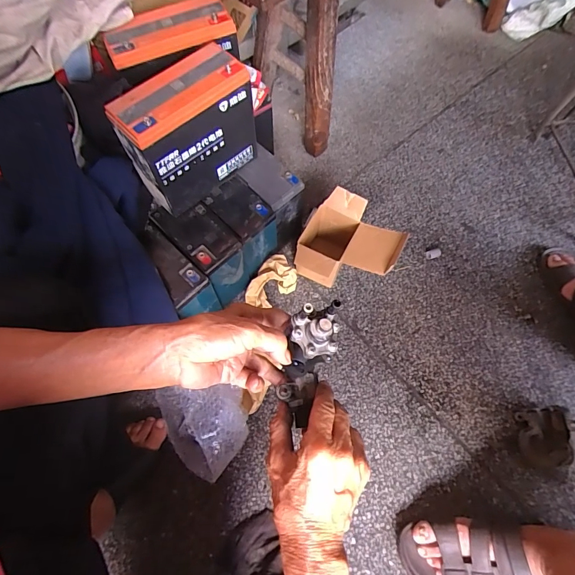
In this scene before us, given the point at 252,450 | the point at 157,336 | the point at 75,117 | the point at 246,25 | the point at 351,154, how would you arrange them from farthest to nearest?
the point at 351,154, the point at 246,25, the point at 252,450, the point at 75,117, the point at 157,336

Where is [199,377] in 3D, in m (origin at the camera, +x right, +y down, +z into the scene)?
(-0.074, 0.075, 0.309)

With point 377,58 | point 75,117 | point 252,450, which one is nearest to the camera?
point 75,117

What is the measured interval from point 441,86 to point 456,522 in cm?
97.2

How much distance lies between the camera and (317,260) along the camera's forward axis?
2.076 feet

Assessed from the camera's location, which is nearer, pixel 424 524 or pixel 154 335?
pixel 154 335

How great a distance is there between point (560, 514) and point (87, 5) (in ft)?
3.302

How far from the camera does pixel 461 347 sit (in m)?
0.688

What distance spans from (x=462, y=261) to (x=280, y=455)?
602 mm

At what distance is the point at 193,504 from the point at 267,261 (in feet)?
1.385

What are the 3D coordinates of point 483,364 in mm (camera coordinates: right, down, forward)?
(356, 140, 675)

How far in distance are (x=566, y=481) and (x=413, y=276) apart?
415mm

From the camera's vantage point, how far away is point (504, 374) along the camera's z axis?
668mm

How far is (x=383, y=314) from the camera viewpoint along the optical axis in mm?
716

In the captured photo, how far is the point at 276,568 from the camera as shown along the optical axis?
542 mm

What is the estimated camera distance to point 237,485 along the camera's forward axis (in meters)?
0.604

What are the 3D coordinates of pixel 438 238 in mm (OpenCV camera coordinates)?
(319, -104, 785)

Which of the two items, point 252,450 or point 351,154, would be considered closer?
point 252,450

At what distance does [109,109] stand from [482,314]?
0.706 m

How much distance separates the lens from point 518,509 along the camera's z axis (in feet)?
1.904

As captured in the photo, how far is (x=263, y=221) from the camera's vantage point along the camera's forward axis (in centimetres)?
61.7

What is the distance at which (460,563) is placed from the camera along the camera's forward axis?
0.522 meters

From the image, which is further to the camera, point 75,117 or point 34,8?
point 75,117
